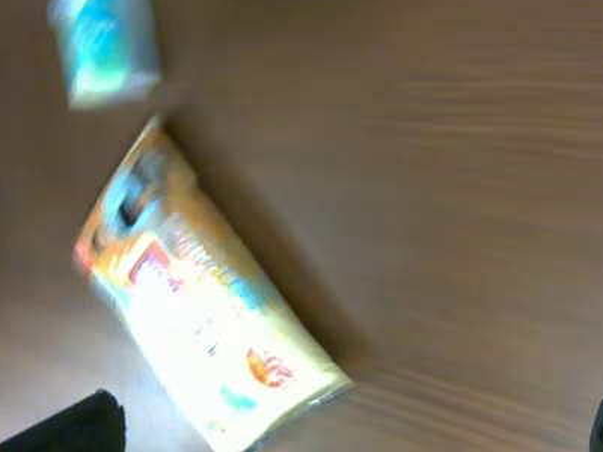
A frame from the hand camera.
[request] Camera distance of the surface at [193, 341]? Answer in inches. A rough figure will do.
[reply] Approximately 13 in
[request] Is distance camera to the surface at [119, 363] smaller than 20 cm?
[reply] No
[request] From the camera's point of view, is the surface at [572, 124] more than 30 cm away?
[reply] No
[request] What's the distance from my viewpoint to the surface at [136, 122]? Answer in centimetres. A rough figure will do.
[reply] Approximately 38 cm
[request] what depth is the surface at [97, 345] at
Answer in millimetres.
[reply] Approximately 454 mm
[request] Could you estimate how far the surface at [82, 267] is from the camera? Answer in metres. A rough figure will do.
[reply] Approximately 0.45 m
